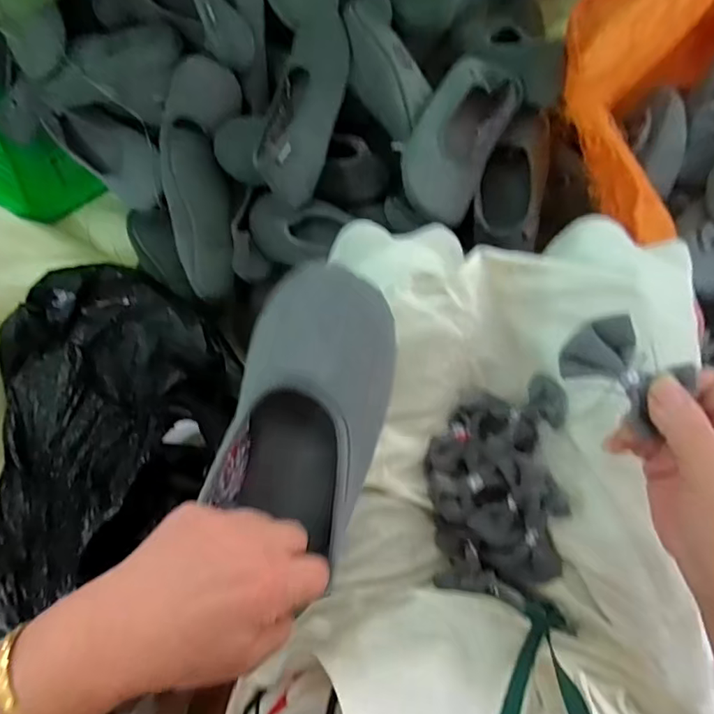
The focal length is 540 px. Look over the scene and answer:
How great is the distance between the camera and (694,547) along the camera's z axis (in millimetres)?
320

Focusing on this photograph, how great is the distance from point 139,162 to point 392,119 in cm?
38.7

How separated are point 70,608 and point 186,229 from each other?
58.6 centimetres

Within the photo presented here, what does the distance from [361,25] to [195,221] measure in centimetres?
31.8

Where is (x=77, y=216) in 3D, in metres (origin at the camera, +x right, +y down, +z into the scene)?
(-0.478, -0.234, 0.917)

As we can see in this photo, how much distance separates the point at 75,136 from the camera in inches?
33.03

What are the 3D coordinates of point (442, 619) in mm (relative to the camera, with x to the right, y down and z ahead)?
(56, 176, 352)

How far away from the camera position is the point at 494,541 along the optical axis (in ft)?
1.339

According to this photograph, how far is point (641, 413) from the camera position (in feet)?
1.055

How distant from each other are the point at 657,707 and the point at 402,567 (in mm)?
190

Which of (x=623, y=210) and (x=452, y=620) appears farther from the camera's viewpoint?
(x=623, y=210)

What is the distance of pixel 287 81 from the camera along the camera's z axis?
0.744m

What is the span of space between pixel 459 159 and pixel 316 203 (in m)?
0.189

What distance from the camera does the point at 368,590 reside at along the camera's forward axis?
40.0 centimetres

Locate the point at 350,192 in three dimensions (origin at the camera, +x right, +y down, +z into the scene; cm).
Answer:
(-1.2, -21.2, 73.9)

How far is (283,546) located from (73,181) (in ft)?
2.762

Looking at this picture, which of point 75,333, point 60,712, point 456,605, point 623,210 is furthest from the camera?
point 75,333

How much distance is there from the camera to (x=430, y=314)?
0.415 m

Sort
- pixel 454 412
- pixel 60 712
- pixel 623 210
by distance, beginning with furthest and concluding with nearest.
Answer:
pixel 623 210
pixel 454 412
pixel 60 712

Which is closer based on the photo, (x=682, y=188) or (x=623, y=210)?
(x=623, y=210)

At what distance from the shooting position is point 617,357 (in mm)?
320

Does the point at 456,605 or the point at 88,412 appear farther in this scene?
the point at 88,412

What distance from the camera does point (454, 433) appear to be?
17.33 inches
